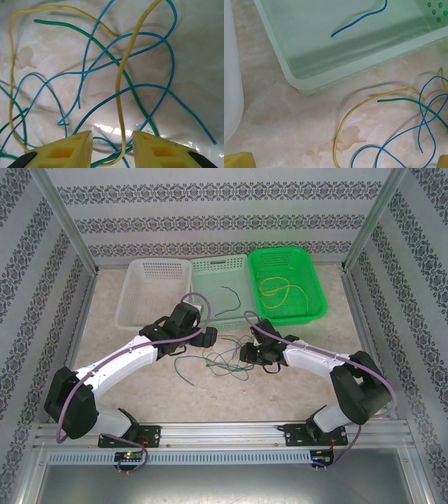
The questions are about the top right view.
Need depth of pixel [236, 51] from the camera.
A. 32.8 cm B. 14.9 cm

B.

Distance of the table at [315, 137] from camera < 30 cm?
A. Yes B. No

A.

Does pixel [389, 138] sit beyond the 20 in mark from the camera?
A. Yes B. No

B.

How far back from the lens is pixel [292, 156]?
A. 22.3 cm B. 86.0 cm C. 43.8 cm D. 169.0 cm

A.

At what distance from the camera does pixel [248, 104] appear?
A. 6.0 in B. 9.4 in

B.

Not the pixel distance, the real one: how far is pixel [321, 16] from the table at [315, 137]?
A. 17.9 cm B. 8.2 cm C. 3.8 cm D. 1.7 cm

A.

